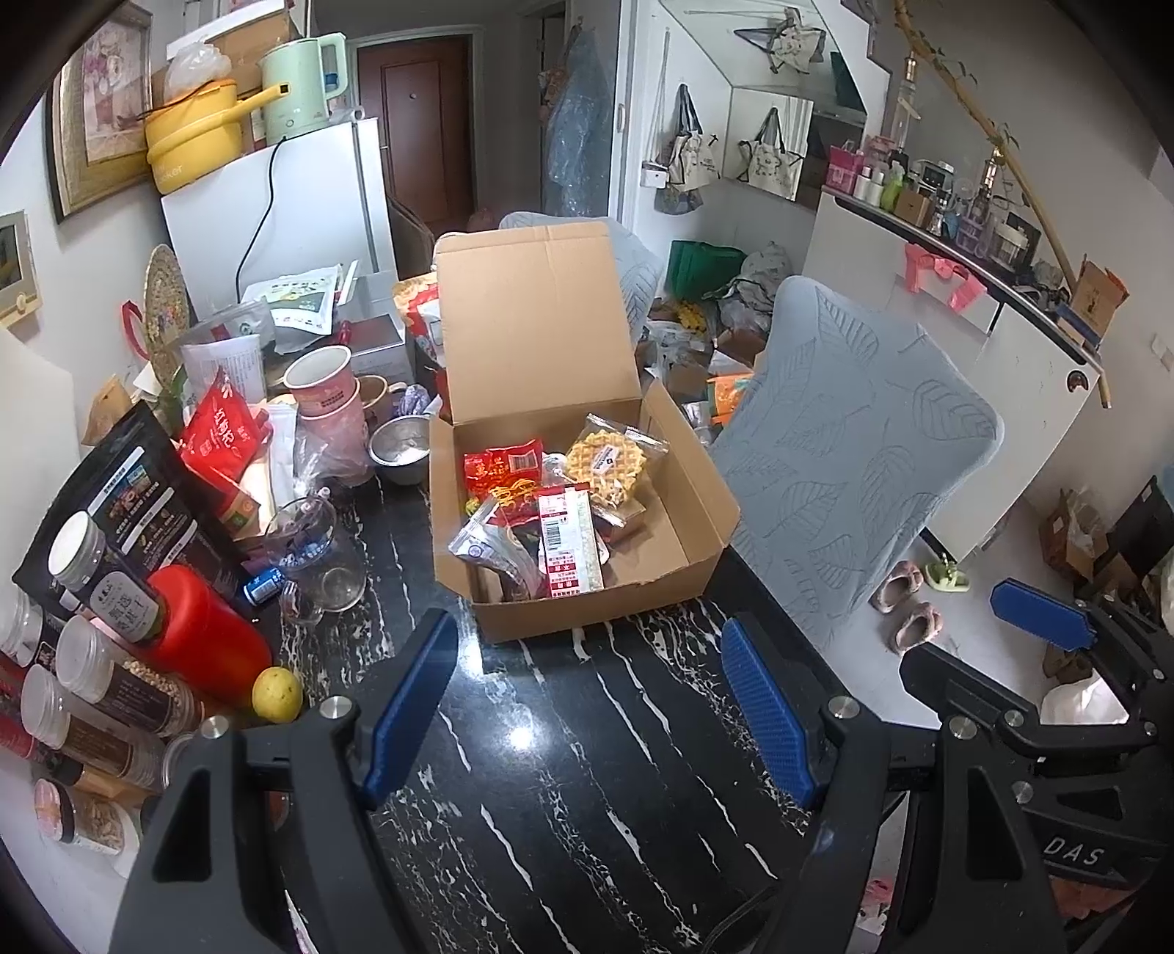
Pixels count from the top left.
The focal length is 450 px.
Operator: Verify: width of the cardboard box @ (532,303) > 0.51 meters? Answer yes or no.
Robot: No
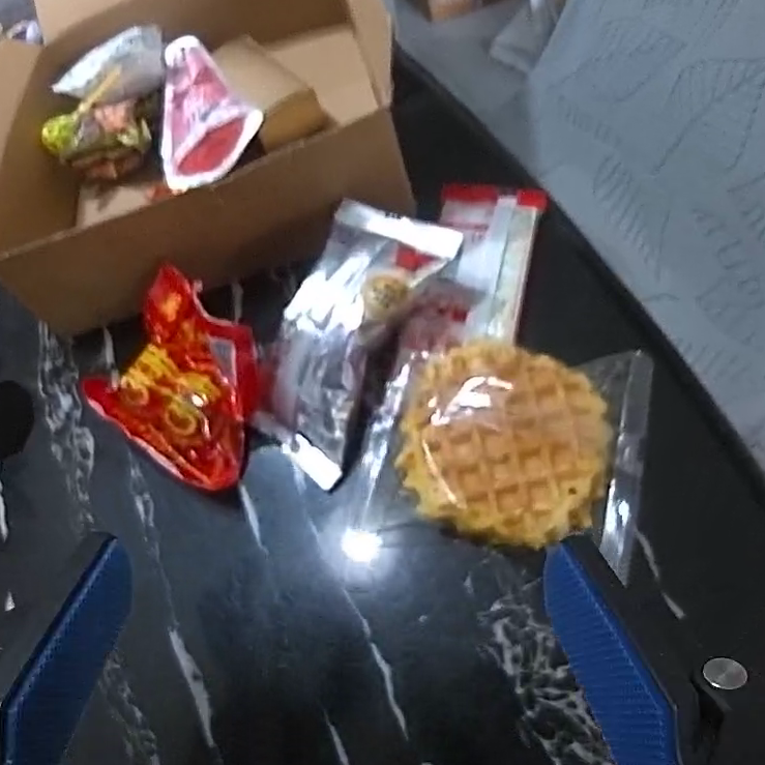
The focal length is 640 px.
Operator: Verify: width of the waffle @ (504,436) > 0.04 meters? Answer yes or no.
Robot: Yes
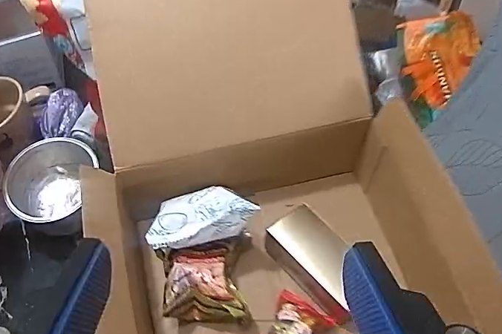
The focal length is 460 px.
Operator: Verify: width of the white snack packet @ (214,214) > 0.083 meters? Answer yes or no.
Robot: No
